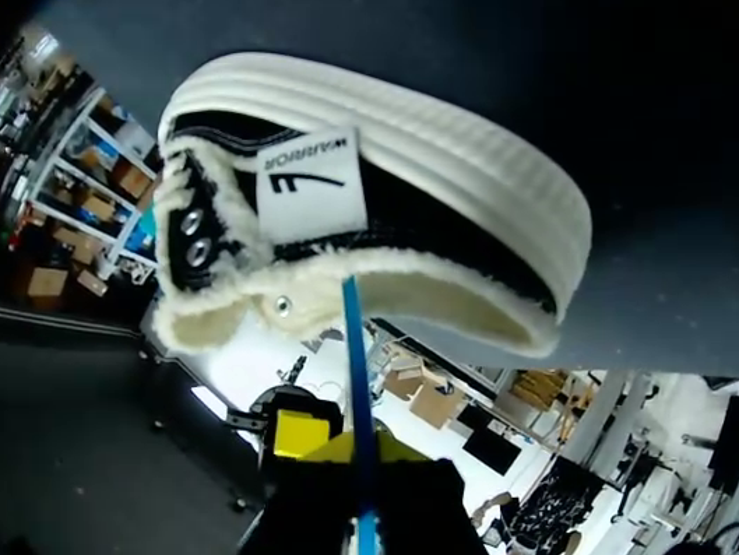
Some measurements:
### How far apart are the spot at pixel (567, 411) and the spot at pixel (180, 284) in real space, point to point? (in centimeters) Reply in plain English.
The distance is about 293.0 cm.

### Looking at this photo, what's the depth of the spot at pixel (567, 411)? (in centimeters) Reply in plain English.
Close to 200.9 cm.

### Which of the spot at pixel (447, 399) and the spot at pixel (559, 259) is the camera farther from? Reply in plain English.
The spot at pixel (447, 399) sits farther back.

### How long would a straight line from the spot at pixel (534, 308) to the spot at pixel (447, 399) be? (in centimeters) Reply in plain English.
They're about 181.6 cm apart.

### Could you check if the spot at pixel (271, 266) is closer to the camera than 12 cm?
yes

